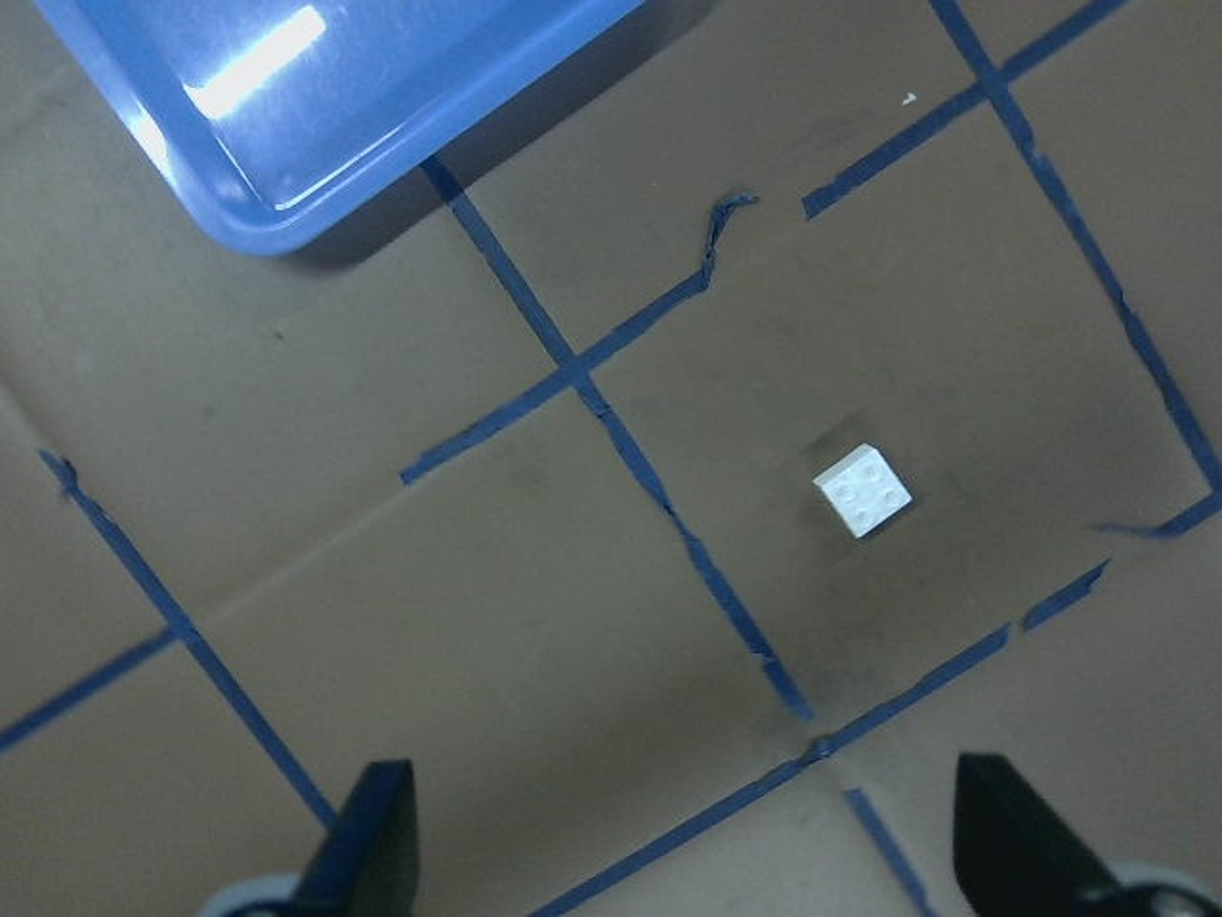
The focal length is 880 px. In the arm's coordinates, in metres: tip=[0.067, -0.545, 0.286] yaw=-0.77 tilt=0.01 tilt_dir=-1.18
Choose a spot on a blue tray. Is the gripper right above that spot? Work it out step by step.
Blue tray: pixel (277, 113)
Going straight down, the gripper lands at: (633, 517)
Gap right in the image ≈ -0.166 m
Gap up in the image ≈ 0.198 m
Image right, in the arm's axes = (cos(yaw), sin(yaw)) = (cos(-0.77), sin(-0.77)) = (0.718, -0.696)
Image up, in the arm's axes = (-sin(yaw), cos(yaw)) = (0.696, 0.718)
Move = gap right × image right + gap up × image up = -0.166 × (0.718, -0.696) + 0.198 × (0.696, 0.718) = (0.019, 0.258) m
Goal = tip + move = (0.067, -0.545) + (0.019, 0.258) = (0.086, -0.287) m
Length of the move = √(0.019² + 0.258²) = 0.259 m
Lined up (within 0.02 m)? 0.259 ≥ 0.02, so no
